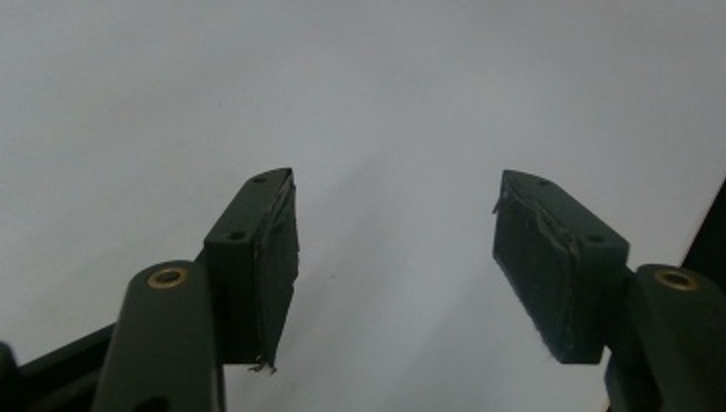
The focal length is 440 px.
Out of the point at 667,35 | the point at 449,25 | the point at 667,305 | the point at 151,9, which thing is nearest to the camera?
the point at 667,305

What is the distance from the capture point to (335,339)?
143mm

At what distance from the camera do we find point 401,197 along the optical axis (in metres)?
0.167

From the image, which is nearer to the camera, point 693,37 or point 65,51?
point 65,51

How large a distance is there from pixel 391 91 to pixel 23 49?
13.9 centimetres

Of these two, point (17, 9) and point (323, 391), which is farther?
point (17, 9)

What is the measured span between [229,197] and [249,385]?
63mm

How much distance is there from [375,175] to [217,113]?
64 mm

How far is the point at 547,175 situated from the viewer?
0.184 m

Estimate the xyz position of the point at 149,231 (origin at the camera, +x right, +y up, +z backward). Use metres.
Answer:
(-0.071, -0.008, -0.145)

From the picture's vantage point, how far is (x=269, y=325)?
0.087 meters

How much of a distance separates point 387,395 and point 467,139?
106 mm

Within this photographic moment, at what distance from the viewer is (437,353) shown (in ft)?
0.485

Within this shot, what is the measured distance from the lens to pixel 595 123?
0.200 m

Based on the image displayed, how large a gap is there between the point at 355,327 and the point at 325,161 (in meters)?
0.063

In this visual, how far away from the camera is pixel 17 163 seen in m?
0.145

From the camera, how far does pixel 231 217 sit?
88mm

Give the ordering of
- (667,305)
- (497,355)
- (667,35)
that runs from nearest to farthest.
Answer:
(667,305), (497,355), (667,35)

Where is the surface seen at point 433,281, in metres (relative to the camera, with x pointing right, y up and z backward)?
(0.025, -0.027, -0.157)

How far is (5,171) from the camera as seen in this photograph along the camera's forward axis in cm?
14.3

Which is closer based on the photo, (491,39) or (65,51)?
(65,51)

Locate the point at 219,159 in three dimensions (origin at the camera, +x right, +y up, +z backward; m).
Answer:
(-0.052, 0.017, -0.159)

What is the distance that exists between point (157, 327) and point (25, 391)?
0.072ft
